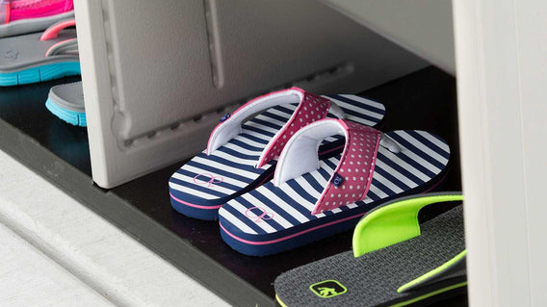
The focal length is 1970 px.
Q: Planning a pinch grasp: is the navy and white striped flip flop @ (330,186) narrower than the 0.1 meters finger gap?
A: yes
Q: Distance between the pink polka dot strap @ (347,166) and the navy and white striped flip flop @ (330,186) please
Give it in metres.
A: 0.02 meters
Q: Along whichever side is longest, how long is the pair of striped flip flops @ (301,168)? Give it in metres.
A: 0.21 meters
